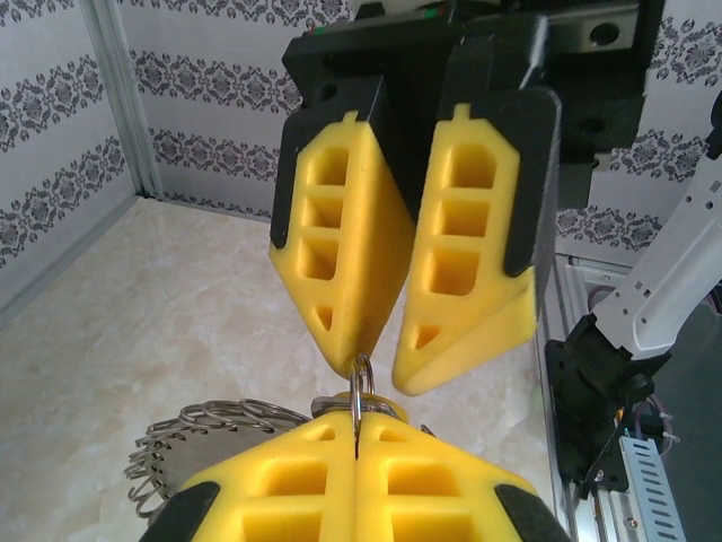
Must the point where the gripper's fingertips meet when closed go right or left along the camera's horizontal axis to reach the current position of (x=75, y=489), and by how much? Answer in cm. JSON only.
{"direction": "left", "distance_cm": 28.0}

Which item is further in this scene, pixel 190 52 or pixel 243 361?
pixel 190 52

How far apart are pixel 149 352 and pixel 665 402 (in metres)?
0.665

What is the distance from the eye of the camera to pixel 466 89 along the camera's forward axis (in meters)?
0.099

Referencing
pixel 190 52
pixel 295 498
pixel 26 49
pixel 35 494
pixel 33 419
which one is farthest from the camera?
pixel 190 52

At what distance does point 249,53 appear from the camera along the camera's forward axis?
67.1cm

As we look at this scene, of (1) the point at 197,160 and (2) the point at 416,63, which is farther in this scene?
(1) the point at 197,160

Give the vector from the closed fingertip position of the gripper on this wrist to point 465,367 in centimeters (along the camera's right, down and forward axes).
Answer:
(2.5, -1.3, 1.0)

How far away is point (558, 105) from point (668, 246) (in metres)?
0.373

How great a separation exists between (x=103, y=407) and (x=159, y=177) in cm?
50.4

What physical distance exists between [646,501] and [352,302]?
0.534 m

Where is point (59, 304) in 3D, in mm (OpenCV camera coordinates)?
(-411, 41, 614)

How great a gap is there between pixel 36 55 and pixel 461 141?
0.727 m

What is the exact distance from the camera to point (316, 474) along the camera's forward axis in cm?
7.2

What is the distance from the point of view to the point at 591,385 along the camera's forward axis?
48.2cm

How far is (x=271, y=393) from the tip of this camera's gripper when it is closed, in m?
0.466

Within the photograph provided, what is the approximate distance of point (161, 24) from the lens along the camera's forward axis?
0.670m

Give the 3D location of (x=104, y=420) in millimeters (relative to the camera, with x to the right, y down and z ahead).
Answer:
(-280, 164, 495)

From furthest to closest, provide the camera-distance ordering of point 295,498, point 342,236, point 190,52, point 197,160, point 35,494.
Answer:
1. point 197,160
2. point 190,52
3. point 35,494
4. point 342,236
5. point 295,498

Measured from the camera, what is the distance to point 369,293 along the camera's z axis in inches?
4.59

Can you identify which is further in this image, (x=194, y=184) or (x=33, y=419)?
(x=194, y=184)

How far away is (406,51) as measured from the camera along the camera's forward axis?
11.2 centimetres

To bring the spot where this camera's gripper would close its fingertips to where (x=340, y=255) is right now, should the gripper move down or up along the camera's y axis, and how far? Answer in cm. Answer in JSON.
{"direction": "up", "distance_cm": 3.9}

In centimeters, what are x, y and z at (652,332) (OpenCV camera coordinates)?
(28.0, 5.4, 41.2)

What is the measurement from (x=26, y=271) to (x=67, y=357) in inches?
7.59

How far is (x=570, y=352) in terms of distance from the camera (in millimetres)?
494

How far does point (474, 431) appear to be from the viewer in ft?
1.697
